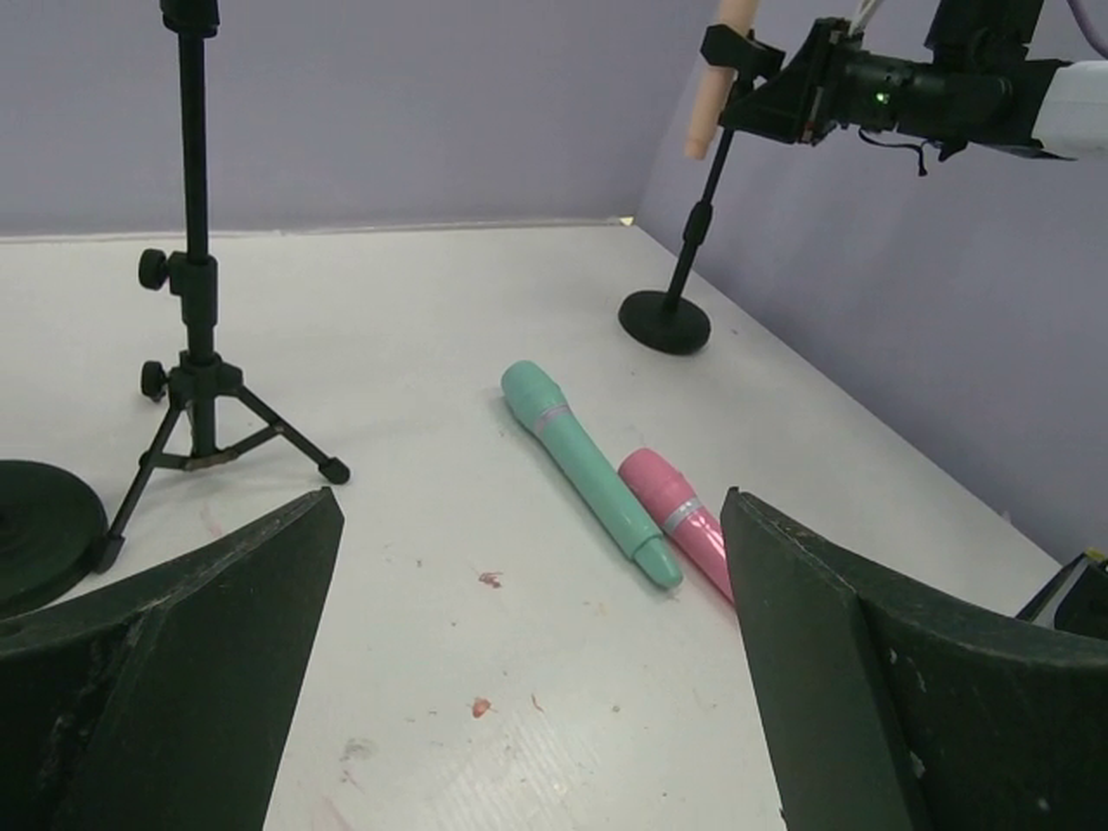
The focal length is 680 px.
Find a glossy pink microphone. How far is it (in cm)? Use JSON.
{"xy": [660, 485], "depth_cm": 53.5}
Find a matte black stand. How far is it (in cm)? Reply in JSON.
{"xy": [201, 380], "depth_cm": 39.8}
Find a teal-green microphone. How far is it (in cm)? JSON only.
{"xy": [537, 402], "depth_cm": 57.4}
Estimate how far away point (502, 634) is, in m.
0.437
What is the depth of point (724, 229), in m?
0.964
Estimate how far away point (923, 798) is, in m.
0.070
